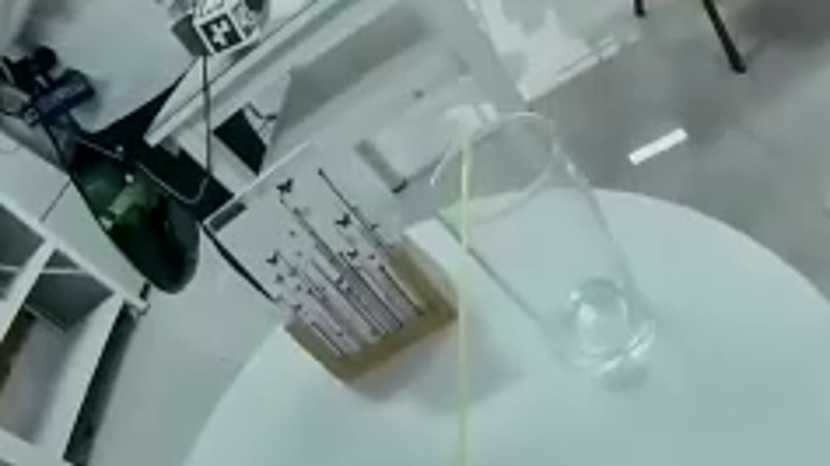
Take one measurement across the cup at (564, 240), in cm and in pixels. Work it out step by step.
Physical size ≈ 5.4 cm
Edge pixels: (497, 284), (603, 216)
Size in pixels = √((603 − 497)² + (284 − 216)²) = 126 px
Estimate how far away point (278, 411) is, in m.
0.38
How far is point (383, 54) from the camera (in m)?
1.06
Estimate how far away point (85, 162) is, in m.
1.07
